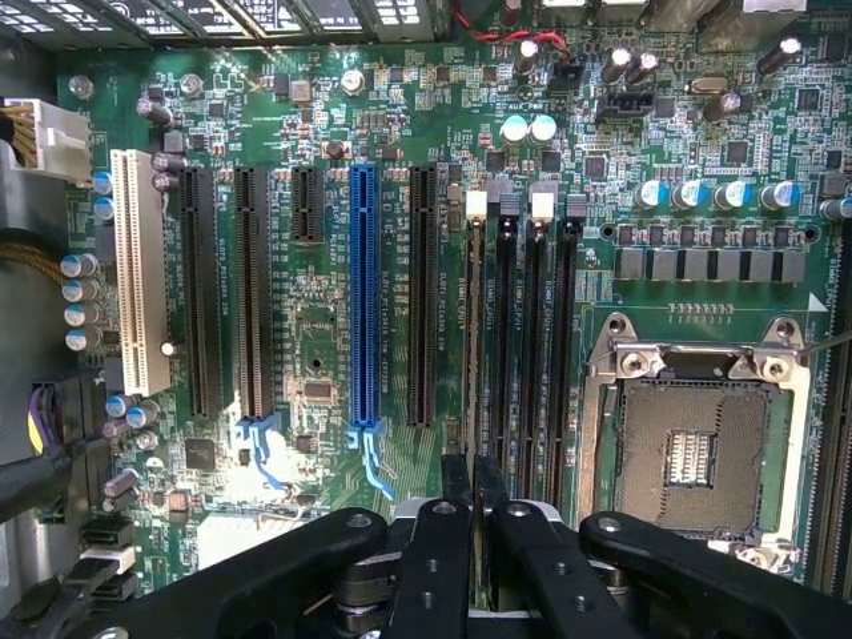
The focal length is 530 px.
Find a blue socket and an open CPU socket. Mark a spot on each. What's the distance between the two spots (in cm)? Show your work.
Blue socket: at (360, 292), depth ≈ 17.9 cm
Open CPU socket: at (694, 451), depth ≈ 18.4 cm
Gap across the image ≈ 13.0 cm
Depth gap = 18.4 − 17.9 = 0.5 cm
Distance = √(gap across the image² + depth gap²) = √(13.0² + 0.5²) = 13.0 cm
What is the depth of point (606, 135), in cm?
17.4
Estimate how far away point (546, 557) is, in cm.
8.9
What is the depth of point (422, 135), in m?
0.18
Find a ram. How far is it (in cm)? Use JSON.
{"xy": [473, 326], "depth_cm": 18.2}
